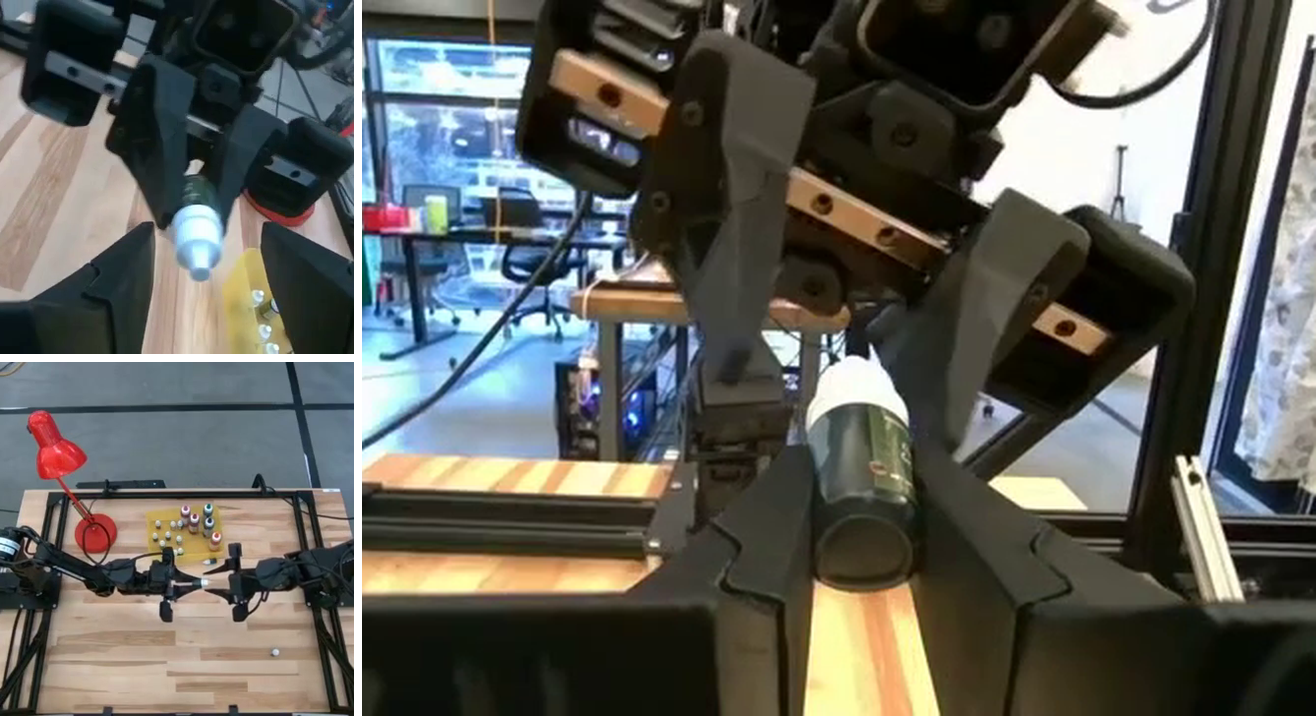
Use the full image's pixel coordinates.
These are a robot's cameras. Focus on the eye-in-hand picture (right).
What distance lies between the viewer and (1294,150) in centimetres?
243.8

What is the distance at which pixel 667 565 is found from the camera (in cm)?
6.6

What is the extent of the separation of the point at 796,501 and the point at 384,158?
5298 mm

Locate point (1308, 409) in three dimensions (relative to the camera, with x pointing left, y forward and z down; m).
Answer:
(-1.669, 2.360, 0.181)

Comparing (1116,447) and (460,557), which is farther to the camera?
(1116,447)

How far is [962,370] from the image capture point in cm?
13.0

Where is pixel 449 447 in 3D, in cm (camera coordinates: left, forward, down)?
(170.2, 271.2, 38.7)

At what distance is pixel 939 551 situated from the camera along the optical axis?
0.086 meters

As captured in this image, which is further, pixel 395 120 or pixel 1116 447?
pixel 395 120

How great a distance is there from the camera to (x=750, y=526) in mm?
74

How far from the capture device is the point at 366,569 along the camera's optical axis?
18.89 inches

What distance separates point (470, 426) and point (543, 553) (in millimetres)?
2840

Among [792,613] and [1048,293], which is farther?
[1048,293]

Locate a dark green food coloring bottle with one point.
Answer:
(862, 478)

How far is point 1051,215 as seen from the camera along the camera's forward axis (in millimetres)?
162

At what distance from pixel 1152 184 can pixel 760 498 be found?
4695 mm

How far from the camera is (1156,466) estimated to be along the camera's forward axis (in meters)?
0.543

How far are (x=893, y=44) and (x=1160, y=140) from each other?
15.106 ft
